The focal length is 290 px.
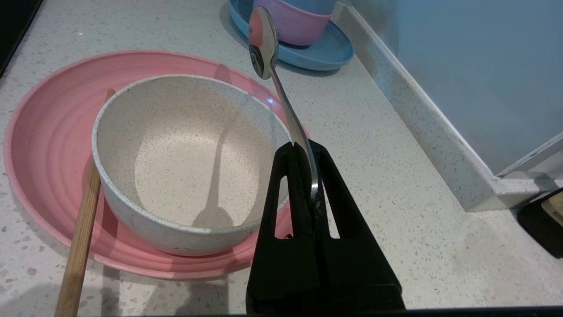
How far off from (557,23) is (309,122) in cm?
24.8

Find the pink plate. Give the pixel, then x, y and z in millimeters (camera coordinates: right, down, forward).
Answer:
(39,131), at (-146, -19, 172)

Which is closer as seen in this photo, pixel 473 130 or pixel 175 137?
pixel 175 137

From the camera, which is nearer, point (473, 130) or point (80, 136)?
point (80, 136)

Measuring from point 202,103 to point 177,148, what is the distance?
0.039 m

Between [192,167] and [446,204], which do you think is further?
[446,204]

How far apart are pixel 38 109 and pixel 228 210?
0.436 feet

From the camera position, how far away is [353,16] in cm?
50.6

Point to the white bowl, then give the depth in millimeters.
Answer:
(189, 163), 211 millimeters

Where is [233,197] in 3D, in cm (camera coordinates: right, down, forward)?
(-3.3, 2.5, 20.5)

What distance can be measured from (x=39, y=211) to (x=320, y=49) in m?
0.392

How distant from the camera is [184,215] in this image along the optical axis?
0.597ft

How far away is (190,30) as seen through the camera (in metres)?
0.337

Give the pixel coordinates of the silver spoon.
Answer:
(262, 42)

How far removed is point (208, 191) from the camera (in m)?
0.201

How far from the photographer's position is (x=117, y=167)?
0.570 ft

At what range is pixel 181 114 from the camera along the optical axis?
0.687 ft

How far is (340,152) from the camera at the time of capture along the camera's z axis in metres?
0.299

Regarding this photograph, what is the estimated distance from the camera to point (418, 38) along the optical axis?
1.321 ft

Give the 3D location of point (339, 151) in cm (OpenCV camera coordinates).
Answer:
(6.3, -1.2, 29.9)

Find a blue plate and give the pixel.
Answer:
(328, 53)
